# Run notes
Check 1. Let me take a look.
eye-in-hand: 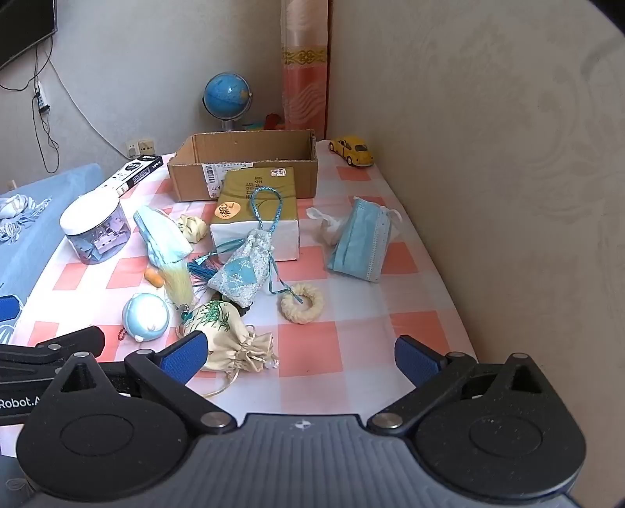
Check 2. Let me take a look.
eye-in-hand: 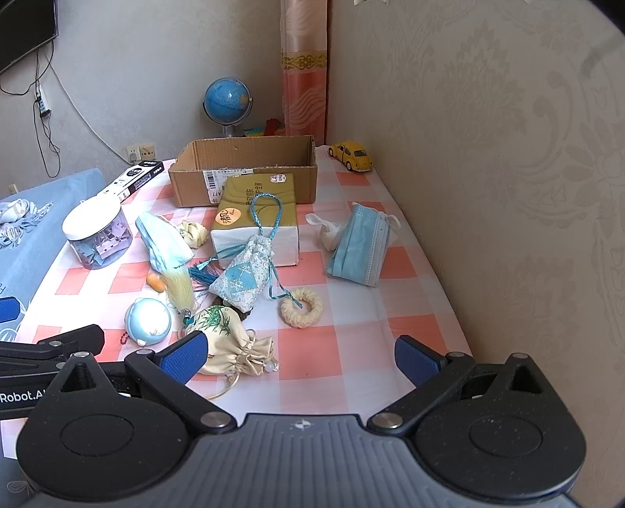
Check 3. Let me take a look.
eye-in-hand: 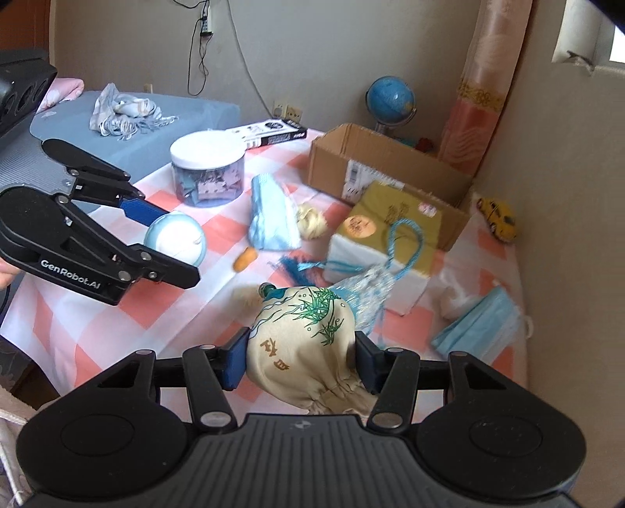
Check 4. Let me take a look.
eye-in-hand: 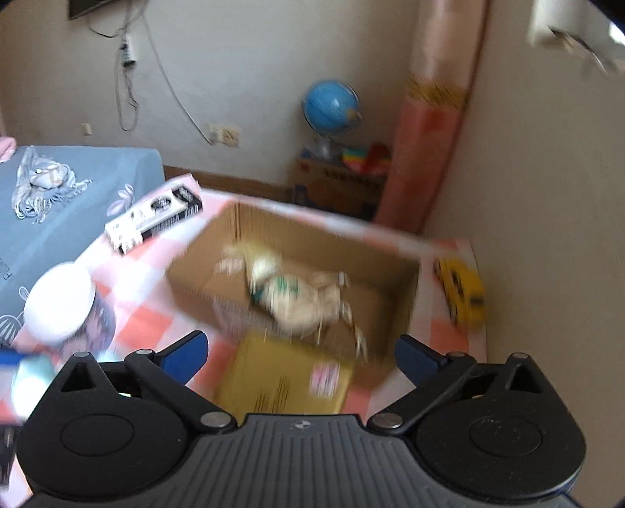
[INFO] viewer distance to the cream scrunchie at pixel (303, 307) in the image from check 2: 0.30 m.
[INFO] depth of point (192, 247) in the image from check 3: 0.19 m.
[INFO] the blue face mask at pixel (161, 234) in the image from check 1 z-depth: 0.32 m.
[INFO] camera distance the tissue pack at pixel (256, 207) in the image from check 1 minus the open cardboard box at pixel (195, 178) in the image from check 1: -0.09 m.
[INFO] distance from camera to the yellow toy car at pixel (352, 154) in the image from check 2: 0.52 m.
